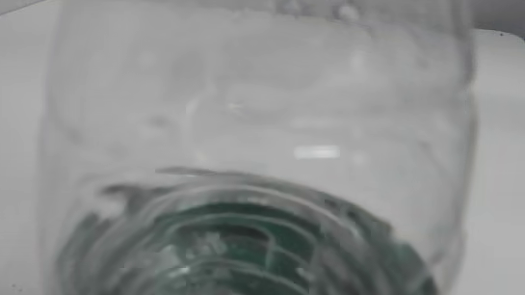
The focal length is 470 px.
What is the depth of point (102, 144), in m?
0.292
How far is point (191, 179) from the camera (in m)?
0.260
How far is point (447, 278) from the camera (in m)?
0.212
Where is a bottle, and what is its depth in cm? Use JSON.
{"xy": [258, 130], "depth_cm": 31.8}
